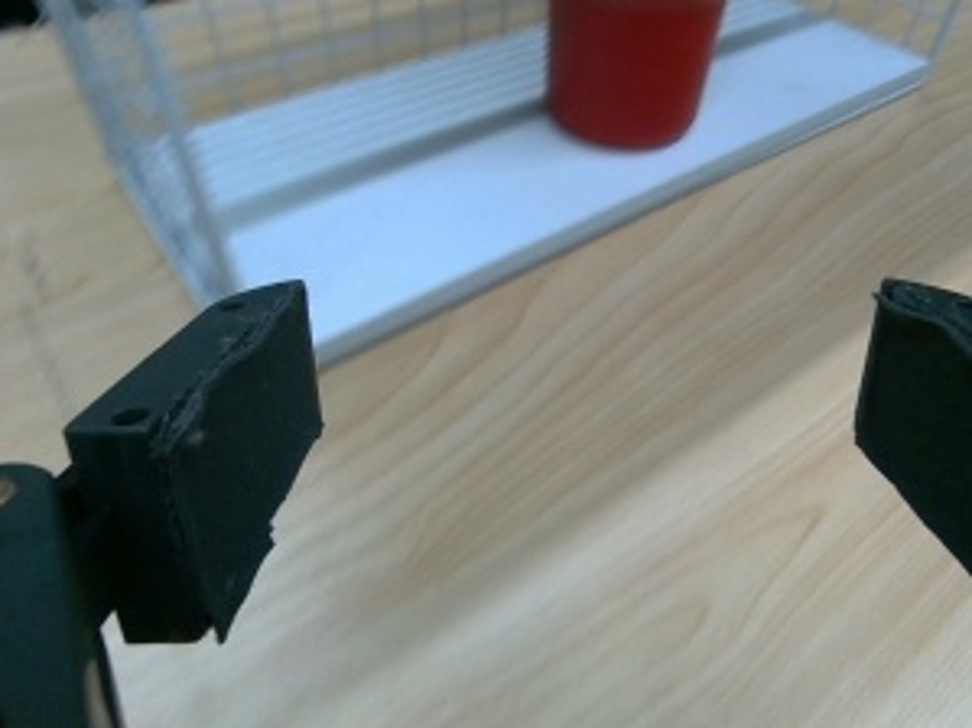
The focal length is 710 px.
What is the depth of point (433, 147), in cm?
31.1
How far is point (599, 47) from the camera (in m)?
0.280
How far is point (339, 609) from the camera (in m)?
0.185
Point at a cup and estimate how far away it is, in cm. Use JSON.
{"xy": [642, 37], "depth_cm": 27.2}
